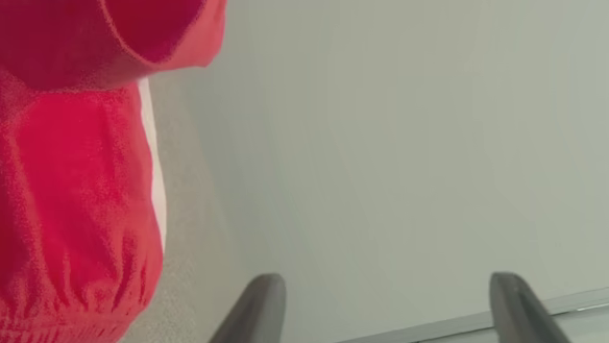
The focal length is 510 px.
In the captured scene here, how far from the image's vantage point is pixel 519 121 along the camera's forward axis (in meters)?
0.681

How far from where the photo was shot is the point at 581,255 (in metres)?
0.690

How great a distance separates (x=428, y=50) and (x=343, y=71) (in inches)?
4.54

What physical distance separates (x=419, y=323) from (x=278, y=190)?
0.293 metres

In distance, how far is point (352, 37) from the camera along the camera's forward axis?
70.4cm

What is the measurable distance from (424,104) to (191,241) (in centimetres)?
44.4

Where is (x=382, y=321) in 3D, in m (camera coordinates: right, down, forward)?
(0.118, 0.231, 0.759)

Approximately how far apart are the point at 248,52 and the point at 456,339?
0.517m

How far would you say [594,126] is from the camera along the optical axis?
0.663 meters

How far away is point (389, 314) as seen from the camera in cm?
75.5

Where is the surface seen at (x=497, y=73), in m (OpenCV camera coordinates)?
(0.259, -0.133, 0.678)

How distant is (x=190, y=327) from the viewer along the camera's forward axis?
1.017 ft

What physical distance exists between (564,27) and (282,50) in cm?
37.2

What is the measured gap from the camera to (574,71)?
65.8 centimetres

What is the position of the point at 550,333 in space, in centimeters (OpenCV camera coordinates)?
(4.0, 2.6, 7.5)

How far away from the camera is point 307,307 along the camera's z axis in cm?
77.4

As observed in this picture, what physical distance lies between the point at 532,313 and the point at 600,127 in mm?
693

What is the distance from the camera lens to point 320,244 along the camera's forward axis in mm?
755
